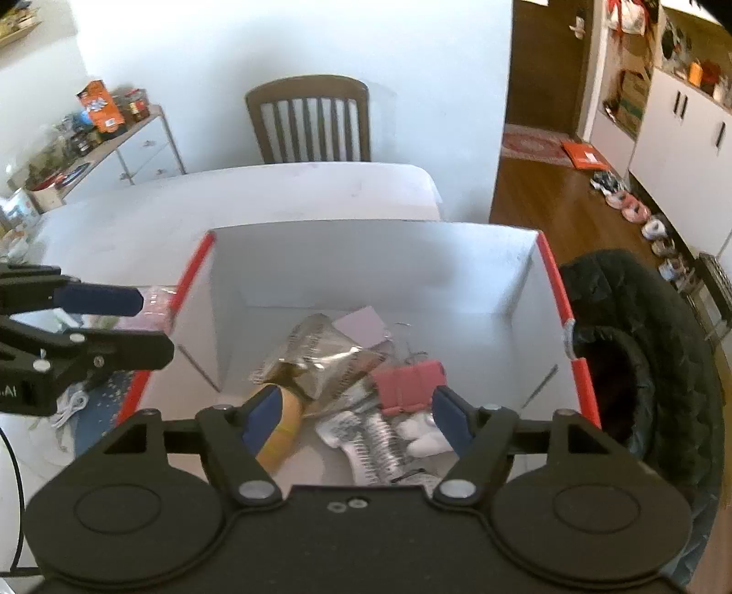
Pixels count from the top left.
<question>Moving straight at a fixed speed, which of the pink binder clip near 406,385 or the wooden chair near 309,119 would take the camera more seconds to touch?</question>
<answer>the wooden chair</answer>
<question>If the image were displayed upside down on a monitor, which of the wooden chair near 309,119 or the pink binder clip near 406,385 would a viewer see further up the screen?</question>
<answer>the pink binder clip</answer>
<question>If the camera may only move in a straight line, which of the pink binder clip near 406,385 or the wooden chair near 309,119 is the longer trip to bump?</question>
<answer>the wooden chair</answer>
